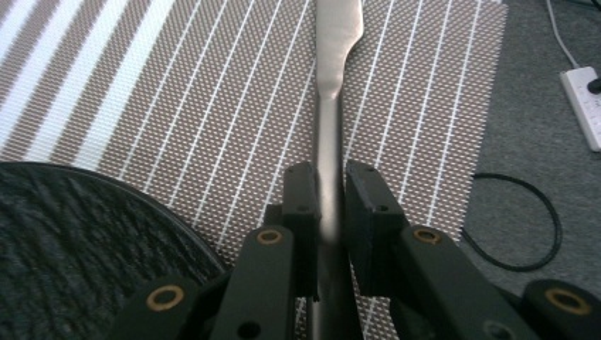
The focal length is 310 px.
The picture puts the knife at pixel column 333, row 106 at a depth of 11.5 cm.
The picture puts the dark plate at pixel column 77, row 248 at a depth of 10.9 cm.
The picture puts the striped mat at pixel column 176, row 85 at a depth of 13.9 cm.
